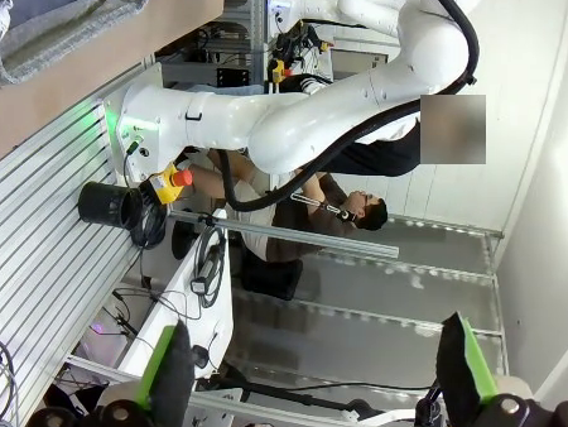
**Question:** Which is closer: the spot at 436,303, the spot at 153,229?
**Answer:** The spot at 153,229 is closer.

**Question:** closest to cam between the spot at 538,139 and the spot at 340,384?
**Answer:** That would be the spot at 340,384.

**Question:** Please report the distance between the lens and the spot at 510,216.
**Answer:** 3.77 m.

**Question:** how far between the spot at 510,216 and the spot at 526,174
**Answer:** ~0.44 m

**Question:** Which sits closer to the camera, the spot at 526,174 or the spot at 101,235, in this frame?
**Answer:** It's the spot at 101,235.

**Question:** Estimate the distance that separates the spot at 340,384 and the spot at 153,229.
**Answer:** They're about 2.08 m apart.

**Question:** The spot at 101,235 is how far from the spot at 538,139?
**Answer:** Best guess: 3.53 m.

